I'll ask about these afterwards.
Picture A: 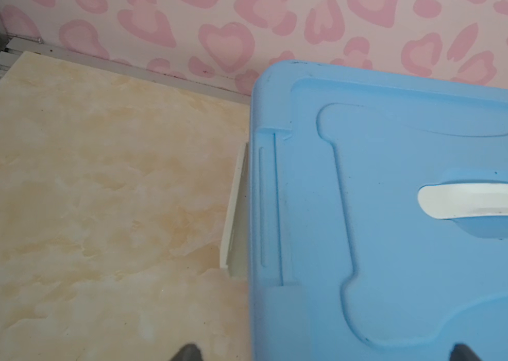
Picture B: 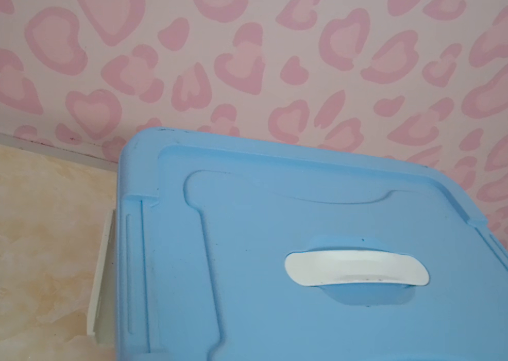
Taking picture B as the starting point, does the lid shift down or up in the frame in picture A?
up
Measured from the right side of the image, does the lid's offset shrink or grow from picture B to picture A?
shrink
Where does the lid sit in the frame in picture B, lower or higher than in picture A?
lower
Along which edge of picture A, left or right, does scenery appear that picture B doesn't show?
left
